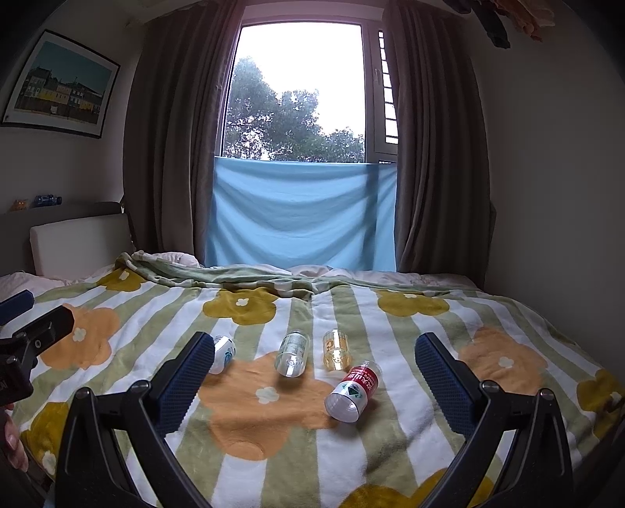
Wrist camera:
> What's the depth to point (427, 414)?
32.9 cm
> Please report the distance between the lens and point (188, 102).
92.1 cm
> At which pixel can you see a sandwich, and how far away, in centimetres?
not in the image
